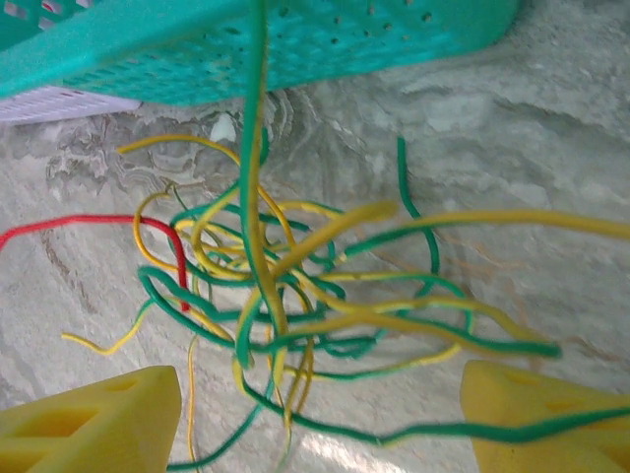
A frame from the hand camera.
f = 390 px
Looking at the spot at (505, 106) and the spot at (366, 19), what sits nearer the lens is the spot at (366, 19).
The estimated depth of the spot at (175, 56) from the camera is 14.1 cm.
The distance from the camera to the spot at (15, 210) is 37.2 cm.
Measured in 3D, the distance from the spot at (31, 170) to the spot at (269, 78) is 31.3 cm.
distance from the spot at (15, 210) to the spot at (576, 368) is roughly 45.9 cm
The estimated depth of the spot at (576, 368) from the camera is 12.2 cm.
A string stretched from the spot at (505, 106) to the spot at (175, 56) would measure 12.4 cm.
